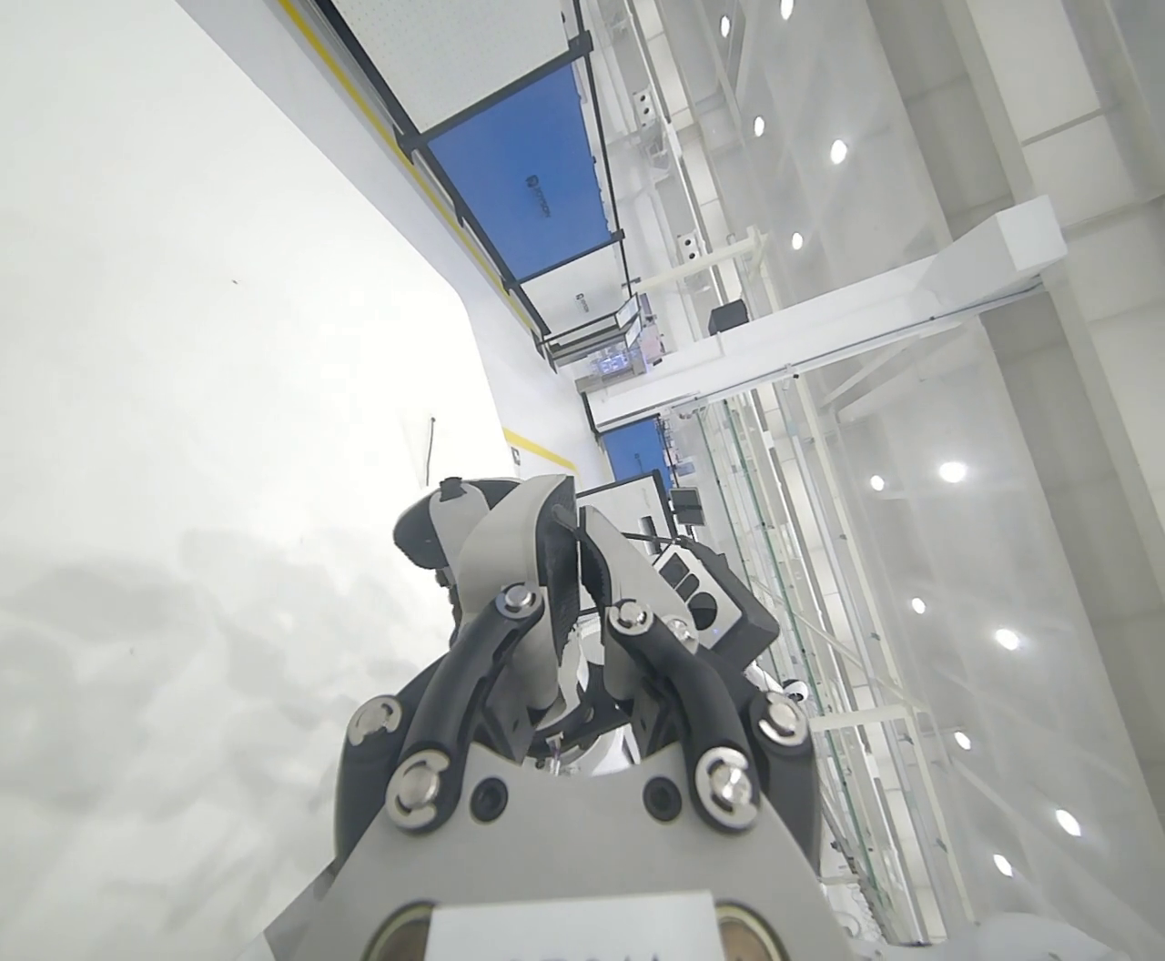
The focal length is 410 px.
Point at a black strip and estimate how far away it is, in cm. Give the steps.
Pixel: (580, 45)
Edges: (405, 150), (591, 39)
Span in pixels = sqrt((591 - 405)^2 + (150 - 39)^2) = 217 px
Actual span ≈ 95.6 cm
Distance from the camera = focal length * actual span / span in pixels = 410 * 95.6 / 217 = 180.6 cm
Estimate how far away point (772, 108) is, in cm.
360.5
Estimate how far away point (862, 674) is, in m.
4.429
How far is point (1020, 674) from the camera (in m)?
2.743
